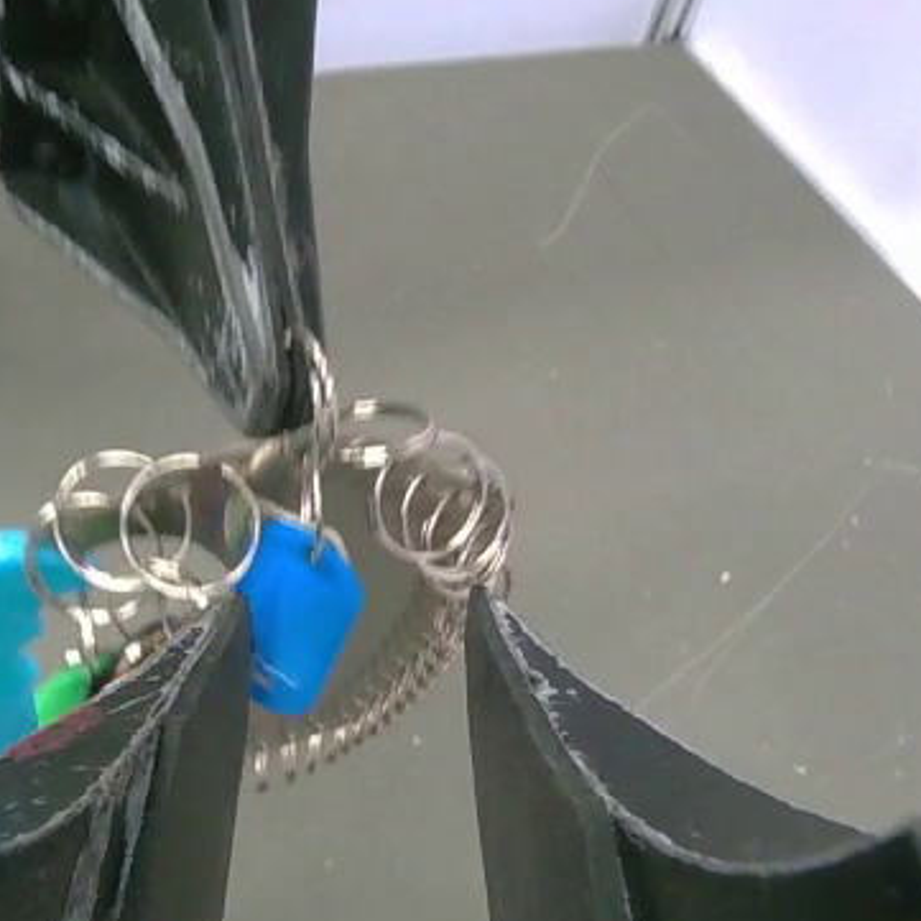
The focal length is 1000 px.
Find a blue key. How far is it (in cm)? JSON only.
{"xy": [302, 598], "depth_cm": 16.3}
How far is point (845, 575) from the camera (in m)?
0.586
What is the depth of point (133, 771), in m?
0.083
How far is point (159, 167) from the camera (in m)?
0.161
